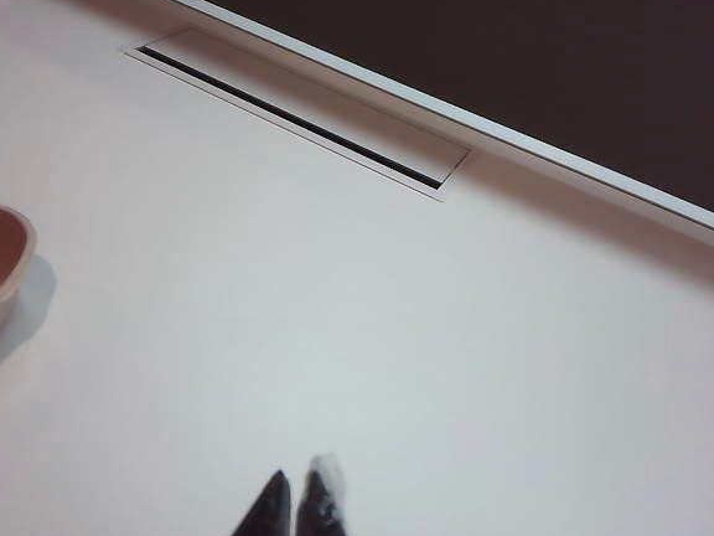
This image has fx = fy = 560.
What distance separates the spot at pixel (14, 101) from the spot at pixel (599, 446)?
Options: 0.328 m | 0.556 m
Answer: 0.556 m
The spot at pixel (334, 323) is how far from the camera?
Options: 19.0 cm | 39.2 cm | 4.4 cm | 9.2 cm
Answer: 39.2 cm
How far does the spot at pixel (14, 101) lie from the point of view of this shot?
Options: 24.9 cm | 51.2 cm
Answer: 51.2 cm
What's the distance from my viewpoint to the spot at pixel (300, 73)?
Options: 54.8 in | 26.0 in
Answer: 26.0 in
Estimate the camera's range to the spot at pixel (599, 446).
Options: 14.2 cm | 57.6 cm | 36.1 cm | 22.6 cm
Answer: 36.1 cm
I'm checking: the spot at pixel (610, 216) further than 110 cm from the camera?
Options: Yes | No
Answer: No
